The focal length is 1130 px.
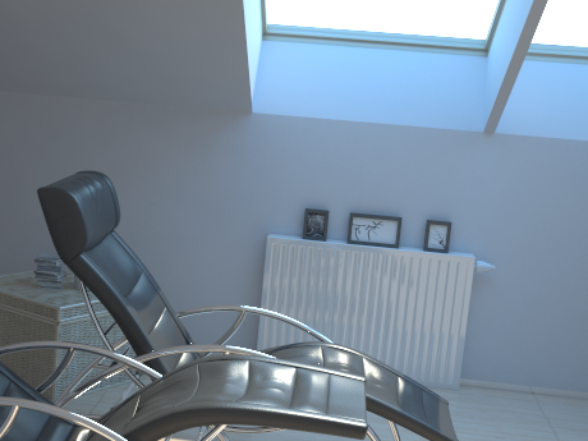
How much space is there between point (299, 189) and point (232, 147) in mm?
472

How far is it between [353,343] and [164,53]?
203 centimetres

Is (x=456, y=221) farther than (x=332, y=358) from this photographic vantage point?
Yes

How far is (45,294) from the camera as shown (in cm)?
592

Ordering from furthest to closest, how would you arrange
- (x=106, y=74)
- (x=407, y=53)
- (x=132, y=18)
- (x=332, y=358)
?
(x=407, y=53) > (x=106, y=74) > (x=132, y=18) > (x=332, y=358)

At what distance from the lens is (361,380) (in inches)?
168

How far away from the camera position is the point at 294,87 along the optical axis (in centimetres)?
675

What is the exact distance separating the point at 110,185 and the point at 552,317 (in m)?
2.90

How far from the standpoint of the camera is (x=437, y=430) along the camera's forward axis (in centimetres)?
471

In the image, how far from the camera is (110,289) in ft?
15.3

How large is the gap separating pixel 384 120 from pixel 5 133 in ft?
7.43

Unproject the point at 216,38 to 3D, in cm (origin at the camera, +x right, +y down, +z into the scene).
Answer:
(-40, -94, 589)

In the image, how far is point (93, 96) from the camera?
6.69 metres

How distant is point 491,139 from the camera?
6.64 m

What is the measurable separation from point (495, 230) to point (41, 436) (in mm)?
3369

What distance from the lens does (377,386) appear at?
498cm

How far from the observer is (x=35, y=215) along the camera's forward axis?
684 cm

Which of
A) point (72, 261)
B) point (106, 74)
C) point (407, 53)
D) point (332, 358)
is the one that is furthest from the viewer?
point (407, 53)

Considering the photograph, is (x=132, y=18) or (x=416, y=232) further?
(x=416, y=232)

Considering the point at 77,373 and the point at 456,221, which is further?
the point at 456,221

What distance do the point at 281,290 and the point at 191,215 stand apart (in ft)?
2.33

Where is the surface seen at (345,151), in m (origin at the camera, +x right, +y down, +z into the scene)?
(0.30, -0.40, 6.70)

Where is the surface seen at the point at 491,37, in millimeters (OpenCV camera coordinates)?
(1123, -1046, 6697)
